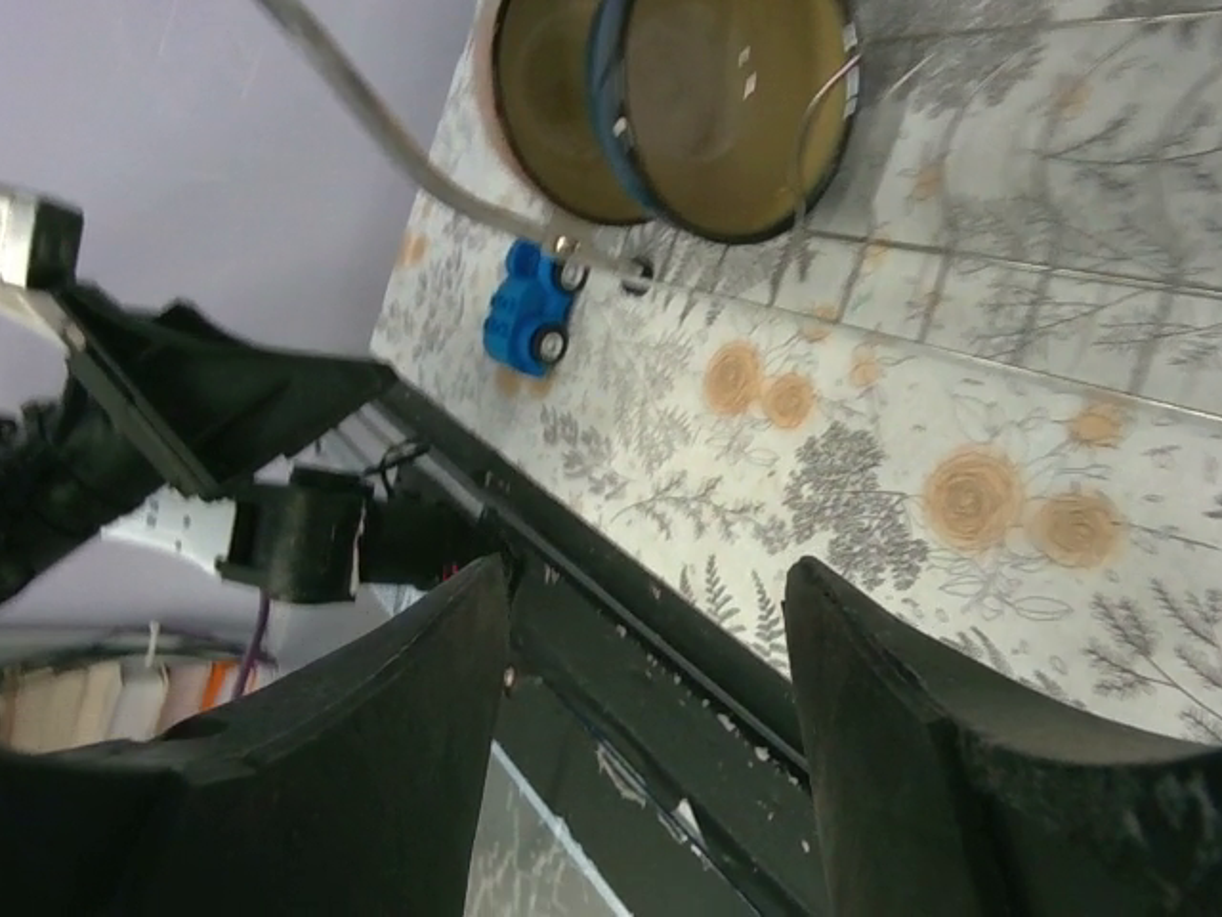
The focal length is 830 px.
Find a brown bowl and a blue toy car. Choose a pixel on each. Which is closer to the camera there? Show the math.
Brown bowl: pixel (583, 195), depth ~ 37.0 cm
Blue toy car: pixel (531, 304), depth ~ 52.8 cm
Compare the depths: 37.0 < 52.8
Closer: brown bowl
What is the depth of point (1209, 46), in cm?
28.5
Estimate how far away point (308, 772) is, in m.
0.065
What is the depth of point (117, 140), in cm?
64.6
